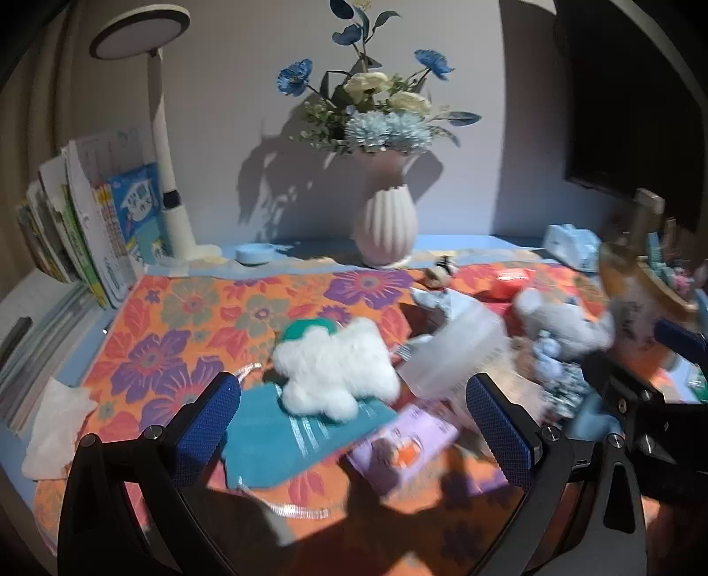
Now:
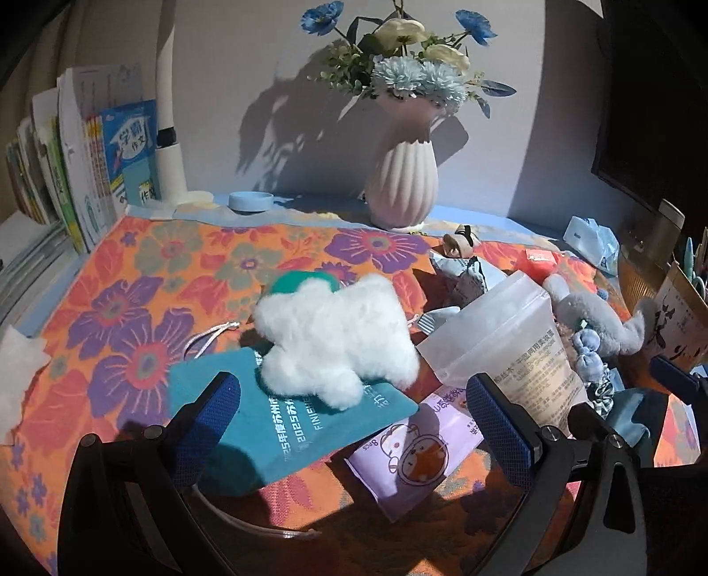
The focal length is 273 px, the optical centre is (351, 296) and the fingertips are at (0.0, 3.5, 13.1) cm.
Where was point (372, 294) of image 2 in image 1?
[359, 335]
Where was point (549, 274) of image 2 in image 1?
[522, 289]
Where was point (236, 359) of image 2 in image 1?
[261, 392]
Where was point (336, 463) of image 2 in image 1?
[343, 460]
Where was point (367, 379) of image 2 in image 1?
[360, 398]
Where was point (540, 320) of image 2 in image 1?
[491, 340]
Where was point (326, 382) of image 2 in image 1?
[330, 403]
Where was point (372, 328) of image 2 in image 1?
[360, 361]
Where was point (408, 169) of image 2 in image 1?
[387, 213]
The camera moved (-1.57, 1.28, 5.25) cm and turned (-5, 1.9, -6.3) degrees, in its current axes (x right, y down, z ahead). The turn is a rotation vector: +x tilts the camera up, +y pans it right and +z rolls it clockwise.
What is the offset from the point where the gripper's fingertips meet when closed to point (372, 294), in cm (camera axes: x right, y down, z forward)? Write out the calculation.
Match in image 1: (359, 335)
Lens distortion: small
With the camera's turn undone = (359, 335) rotated by (5, -1.9, 6.3) degrees = (347, 311)
Parallax in x = 347 - 372 = -25 px
Pixels from centre = 347 - 351 = -4 px
Depth = (focal length · move right - pixels from centre · move ahead) / parallax = (273 · (-1.57) - (-4) · 5.25) / (-25) = (-428.61 - (-21)) / (-25) = -407.61 / (-25) = 16.3 cm
Right of the camera = (x - centre x) · depth / focal length = (372 - 351) · 16.3 / 273 = 1.3 cm
Down from the camera = (y - centre y) · depth / focal length = (294 - 296) · 16.3 / 273 = -0.1 cm
Offset = (right, down, depth) - fingertips = (1.3, -0.1, 16.3) - (0.0, 3.5, 13.1) = (1.3, -3.6, 3.2) cm
If I closed now, would that point be between the fingertips? no
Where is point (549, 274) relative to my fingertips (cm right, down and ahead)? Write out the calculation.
Match in image 1: (522, 289)
Lens distortion: too large to triangulate
Estimated depth ≈ 23.9 cm
Right of the camera ≈ 21.7 cm
Down from the camera ≈ -2.3 cm
Offset = (right, down, depth) - fingertips = (21.7, -2.3, 23.9) - (0.0, 3.5, 13.1) = (21.7, -5.8, 10.8) cm
If I closed now, would that point be between the fingertips? no
